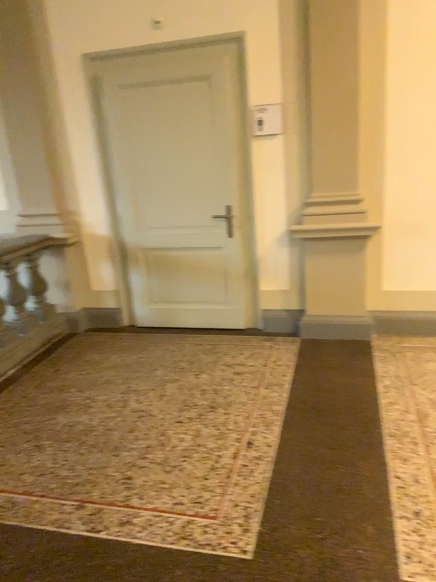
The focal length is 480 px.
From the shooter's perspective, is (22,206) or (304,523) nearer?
(304,523)

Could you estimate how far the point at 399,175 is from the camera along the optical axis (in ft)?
11.5

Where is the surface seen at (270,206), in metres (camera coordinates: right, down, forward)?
(0.42, -0.61, 3.81)

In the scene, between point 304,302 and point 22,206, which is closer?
point 304,302

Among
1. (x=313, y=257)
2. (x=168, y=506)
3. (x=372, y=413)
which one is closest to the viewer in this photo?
(x=168, y=506)

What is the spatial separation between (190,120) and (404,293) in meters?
2.14

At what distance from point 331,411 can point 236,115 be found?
2246mm

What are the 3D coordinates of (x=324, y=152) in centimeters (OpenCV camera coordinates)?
(79, -97, 353)

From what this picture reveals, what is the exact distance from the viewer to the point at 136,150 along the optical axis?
3.88 metres

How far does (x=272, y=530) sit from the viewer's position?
1.98 m

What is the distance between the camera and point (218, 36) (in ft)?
11.5

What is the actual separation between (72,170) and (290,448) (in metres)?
2.93

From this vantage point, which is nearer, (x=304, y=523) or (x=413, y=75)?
(x=304, y=523)

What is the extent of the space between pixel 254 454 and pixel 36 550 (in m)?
1.08

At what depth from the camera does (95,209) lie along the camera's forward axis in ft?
13.7

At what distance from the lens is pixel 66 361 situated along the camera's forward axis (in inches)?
149

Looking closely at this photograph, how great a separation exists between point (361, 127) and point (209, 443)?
7.95ft

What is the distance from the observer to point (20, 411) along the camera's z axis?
10.1ft

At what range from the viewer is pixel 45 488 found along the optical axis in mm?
2348

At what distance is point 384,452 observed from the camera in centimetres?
240

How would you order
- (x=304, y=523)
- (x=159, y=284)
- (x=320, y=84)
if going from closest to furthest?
(x=304, y=523)
(x=320, y=84)
(x=159, y=284)

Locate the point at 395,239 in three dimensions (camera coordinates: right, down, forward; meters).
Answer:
(1.36, -0.35, 3.67)

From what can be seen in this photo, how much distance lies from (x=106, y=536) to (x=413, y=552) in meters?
1.22
